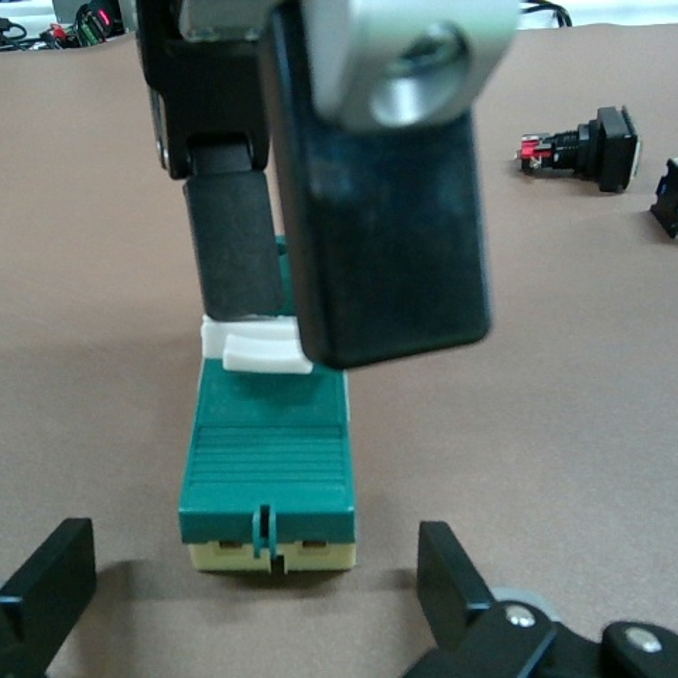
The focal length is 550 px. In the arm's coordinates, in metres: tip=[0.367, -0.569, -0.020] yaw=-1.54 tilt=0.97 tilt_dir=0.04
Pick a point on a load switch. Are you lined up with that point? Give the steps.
Load switch: at (269, 452)
Spot straight below the gripper: (255, 552)
Error right in the image ≈ 0.006 m
Error up in the image ≈ 0.007 m
Image right, in the arm's axes = (cos(yaw), sin(yaw)) = (cos(-1.54), sin(-1.54)) = (0.031, -1.000)
Image up, in the arm's axes = (-sin(yaw), cos(yaw)) = (1.000, 0.031)
Move = error right × image right + error up × image up = 0.006 × (0.031, -1.000) + 0.007 × (1.000, 0.031) = (0.007, -0.006) m
New position = tip + move = (0.367, -0.569) + (0.007, -0.006) = (0.374, -0.575) m
Length of the move = √(0.007² + (-0.006)²) = 0.009 m
Lined up (within 0.02 m)? 0.009 < 0.02, so yes
